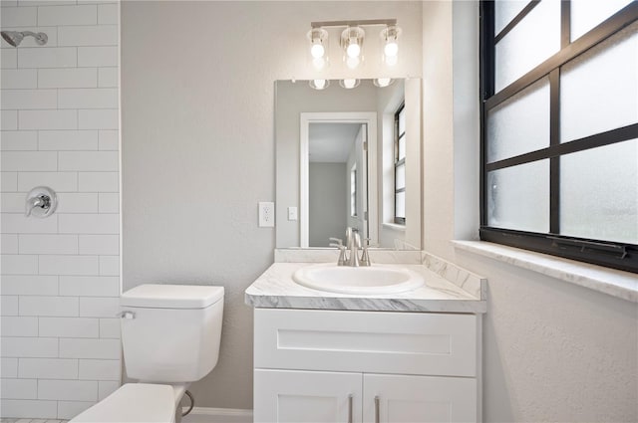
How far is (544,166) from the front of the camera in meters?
0.86

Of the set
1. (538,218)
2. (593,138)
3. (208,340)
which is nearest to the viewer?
(593,138)

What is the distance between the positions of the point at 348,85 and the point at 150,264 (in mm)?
1394

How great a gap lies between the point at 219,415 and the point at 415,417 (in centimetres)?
107

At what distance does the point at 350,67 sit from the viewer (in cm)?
152

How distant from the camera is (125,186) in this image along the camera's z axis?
160 cm

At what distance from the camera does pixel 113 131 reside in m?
1.58

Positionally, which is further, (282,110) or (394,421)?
(282,110)

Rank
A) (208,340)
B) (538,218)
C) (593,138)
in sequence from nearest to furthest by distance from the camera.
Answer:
(593,138) < (538,218) < (208,340)

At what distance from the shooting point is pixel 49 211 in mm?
1584

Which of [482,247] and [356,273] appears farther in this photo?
[356,273]

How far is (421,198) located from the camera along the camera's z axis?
1492mm

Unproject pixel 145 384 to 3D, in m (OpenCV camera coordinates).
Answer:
(-0.72, 0.71, 1.25)

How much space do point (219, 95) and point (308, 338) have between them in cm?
127

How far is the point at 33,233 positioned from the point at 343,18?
1983mm

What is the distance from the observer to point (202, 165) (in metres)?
1.58

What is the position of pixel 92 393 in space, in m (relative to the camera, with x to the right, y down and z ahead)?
(-1.19, 0.96, 1.59)

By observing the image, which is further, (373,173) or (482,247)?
(373,173)

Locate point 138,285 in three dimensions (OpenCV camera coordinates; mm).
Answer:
(-959, 391, 1604)

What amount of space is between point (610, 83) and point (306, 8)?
1.38 meters

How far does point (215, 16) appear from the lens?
5.16 ft

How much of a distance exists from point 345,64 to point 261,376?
4.75 ft

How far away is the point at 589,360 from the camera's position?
0.60 meters
